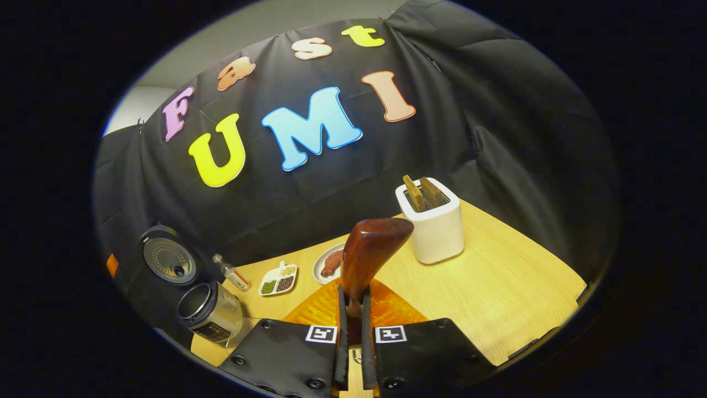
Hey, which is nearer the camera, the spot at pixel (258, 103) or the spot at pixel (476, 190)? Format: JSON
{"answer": "spot at pixel (258, 103)"}
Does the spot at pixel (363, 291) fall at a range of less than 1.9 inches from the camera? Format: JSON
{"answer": false}
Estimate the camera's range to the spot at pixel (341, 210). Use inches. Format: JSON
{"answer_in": 29.8}
